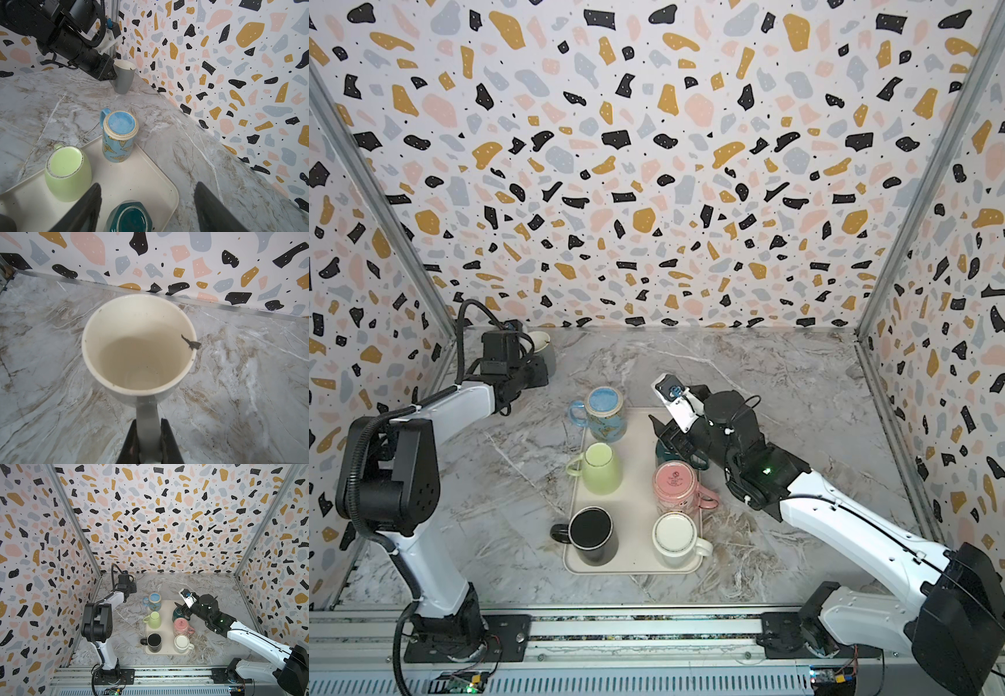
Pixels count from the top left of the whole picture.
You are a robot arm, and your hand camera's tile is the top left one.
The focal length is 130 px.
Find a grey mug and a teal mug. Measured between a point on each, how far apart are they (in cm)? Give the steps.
Grey mug: pixel (124, 78), depth ~ 44.9 cm
Teal mug: pixel (130, 219), depth ~ 19.8 cm
Difference across the image ~ 27.0 cm
Depth difference = 44.9 - 19.8 = 25.1 cm
Distance = sqrt(difference across the image**2 + depth difference**2) = sqrt(27.0**2 + 25.1**2) = 36.9 cm
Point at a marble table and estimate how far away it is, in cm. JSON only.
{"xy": [176, 144], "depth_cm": 46.1}
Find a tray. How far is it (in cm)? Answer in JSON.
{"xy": [126, 181], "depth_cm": 33.7}
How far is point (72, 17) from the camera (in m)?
0.24
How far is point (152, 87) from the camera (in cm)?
69.7
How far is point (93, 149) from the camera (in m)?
0.37
